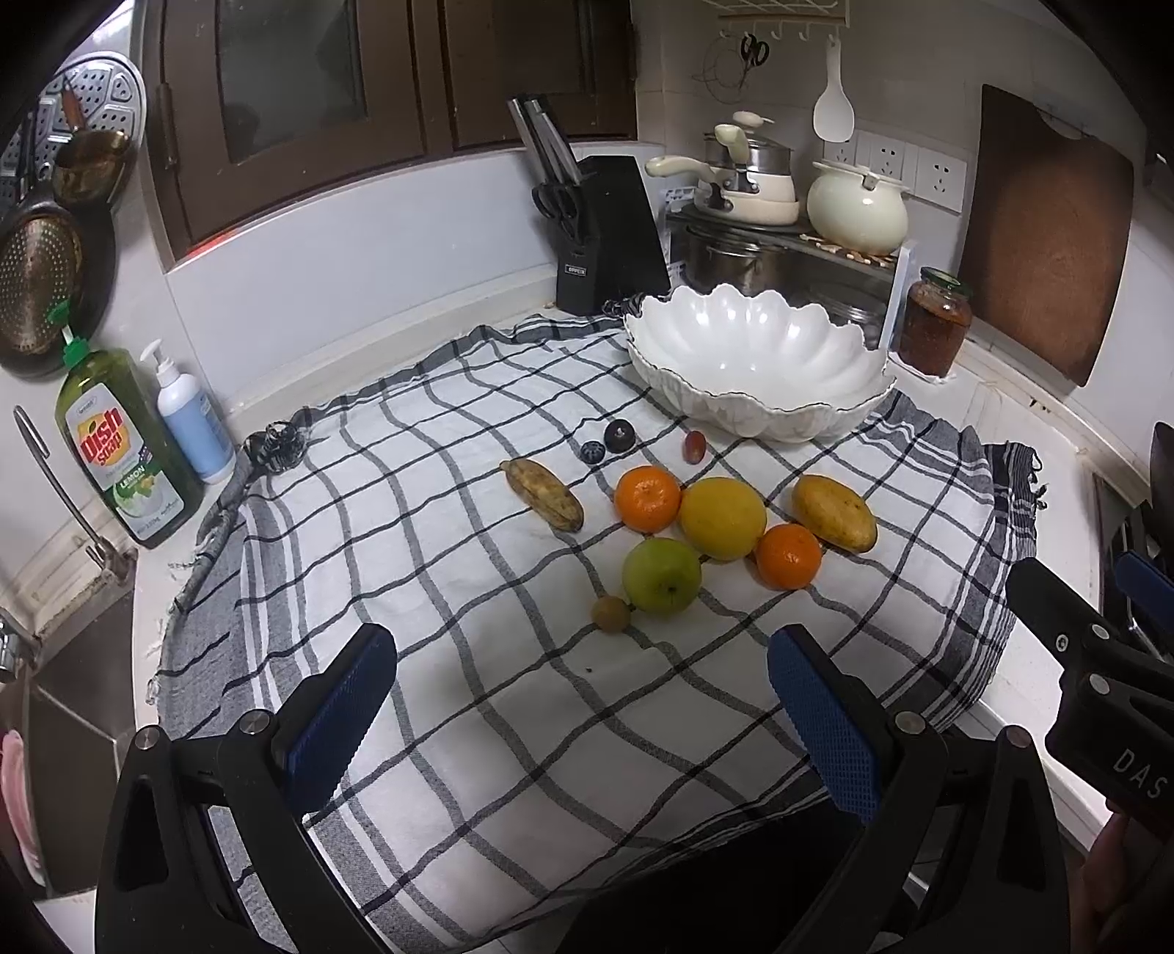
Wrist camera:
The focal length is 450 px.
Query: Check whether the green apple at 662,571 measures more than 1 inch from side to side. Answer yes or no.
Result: yes
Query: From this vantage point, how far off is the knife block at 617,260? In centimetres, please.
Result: Depth: 56.4 centimetres.
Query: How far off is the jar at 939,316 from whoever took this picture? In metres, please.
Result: It's about 0.428 metres away.
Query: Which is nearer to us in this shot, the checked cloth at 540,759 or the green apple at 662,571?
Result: The checked cloth sits closer.
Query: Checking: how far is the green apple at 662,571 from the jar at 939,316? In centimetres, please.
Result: That's roughly 54.5 centimetres.
